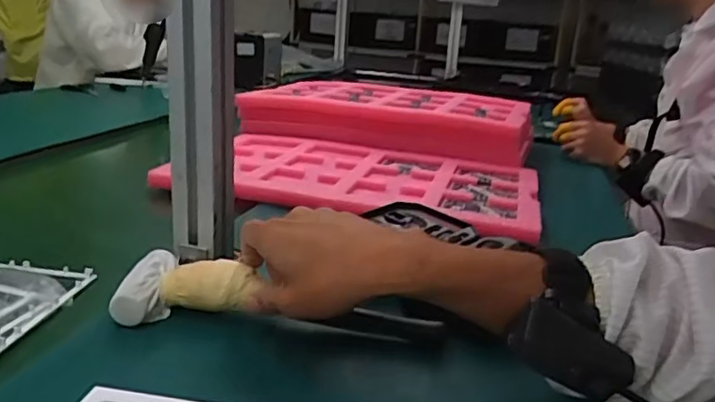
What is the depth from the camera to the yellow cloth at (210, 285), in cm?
46.6
